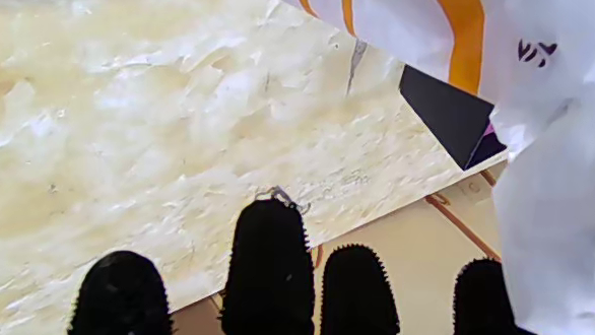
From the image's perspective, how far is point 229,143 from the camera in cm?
34.4

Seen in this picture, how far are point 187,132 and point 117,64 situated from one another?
6.4cm

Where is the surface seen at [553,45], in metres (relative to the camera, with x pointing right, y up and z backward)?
(0.045, 0.022, -0.094)

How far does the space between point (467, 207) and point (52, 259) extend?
1.395 feet

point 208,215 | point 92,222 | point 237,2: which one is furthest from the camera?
point 208,215

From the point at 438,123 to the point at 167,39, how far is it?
6.86 inches

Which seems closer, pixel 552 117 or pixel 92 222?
pixel 552 117

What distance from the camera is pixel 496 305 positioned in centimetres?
11.0

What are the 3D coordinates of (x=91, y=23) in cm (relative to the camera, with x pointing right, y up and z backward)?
(-7.5, 5.3, -23.9)

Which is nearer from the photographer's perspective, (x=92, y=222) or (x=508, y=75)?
(x=508, y=75)

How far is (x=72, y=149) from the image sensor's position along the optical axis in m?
0.286

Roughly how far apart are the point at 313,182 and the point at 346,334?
1.081 feet

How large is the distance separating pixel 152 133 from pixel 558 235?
24.7cm

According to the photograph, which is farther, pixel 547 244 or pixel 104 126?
pixel 104 126

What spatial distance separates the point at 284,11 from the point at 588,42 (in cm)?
20.4

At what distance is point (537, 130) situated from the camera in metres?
0.097

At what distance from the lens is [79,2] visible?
229 millimetres

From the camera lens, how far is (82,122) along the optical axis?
276mm

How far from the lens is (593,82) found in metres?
0.091

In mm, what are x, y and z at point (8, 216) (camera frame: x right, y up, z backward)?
(-136, -26, -301)

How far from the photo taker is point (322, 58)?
1.060 ft

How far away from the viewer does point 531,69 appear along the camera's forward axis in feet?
0.321

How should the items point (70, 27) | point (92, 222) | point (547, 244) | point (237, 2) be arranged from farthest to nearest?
point (92, 222), point (237, 2), point (70, 27), point (547, 244)
